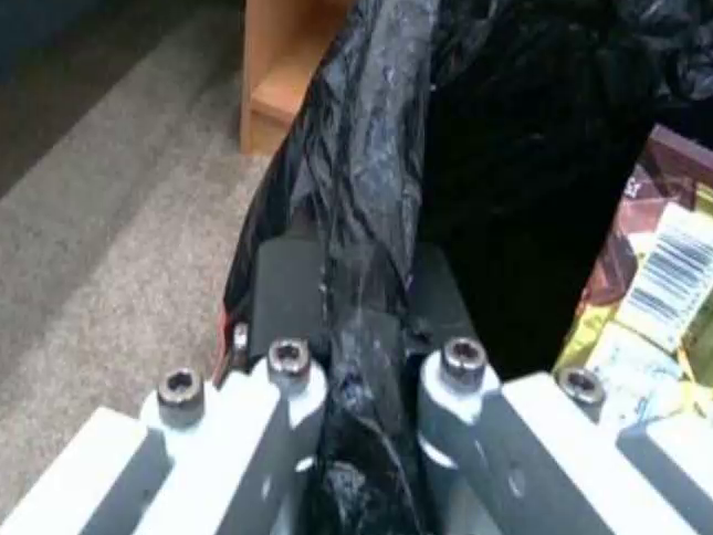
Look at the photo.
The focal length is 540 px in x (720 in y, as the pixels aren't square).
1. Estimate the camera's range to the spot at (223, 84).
81.8 centimeters.
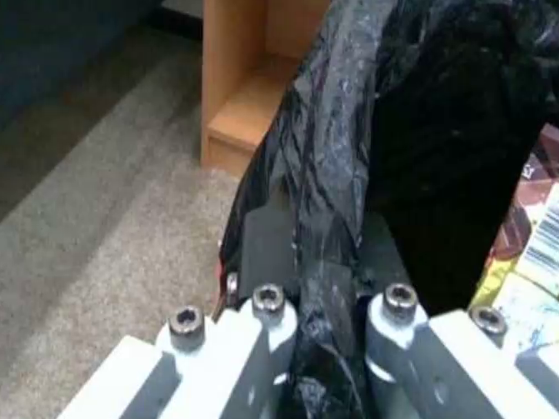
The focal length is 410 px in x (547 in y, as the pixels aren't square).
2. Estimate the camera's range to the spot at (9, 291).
52.4 centimeters.
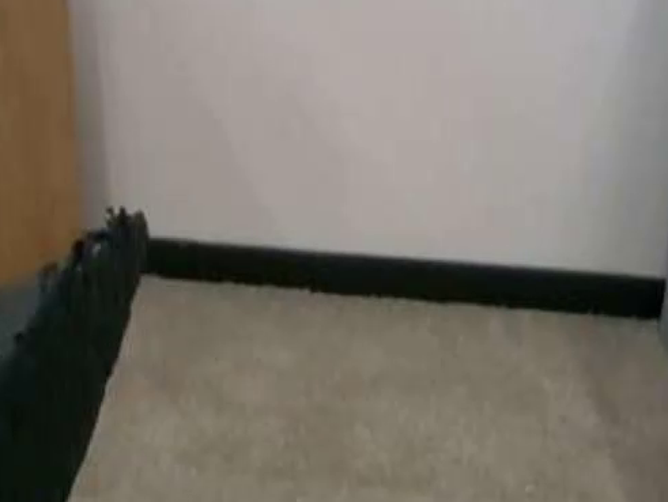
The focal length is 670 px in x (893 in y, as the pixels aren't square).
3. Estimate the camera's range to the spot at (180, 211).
99.0 centimeters.
